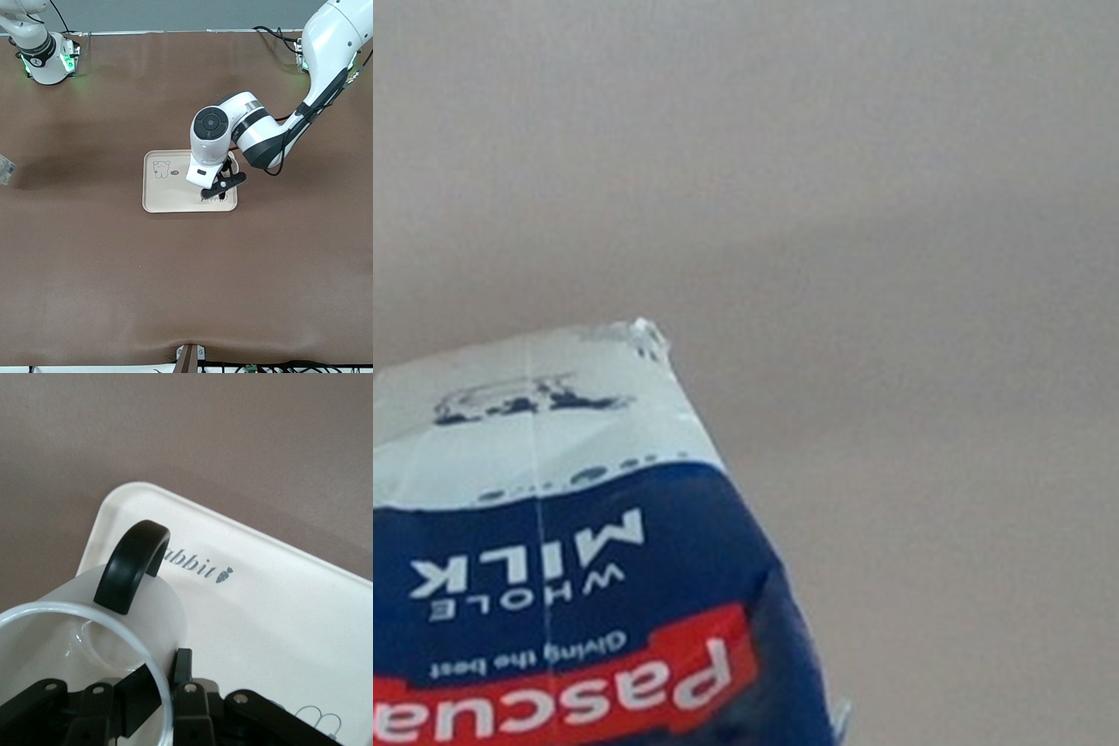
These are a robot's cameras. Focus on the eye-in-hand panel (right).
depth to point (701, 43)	0.378 m
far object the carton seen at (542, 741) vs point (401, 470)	point (401, 470)
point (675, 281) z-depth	0.395 m
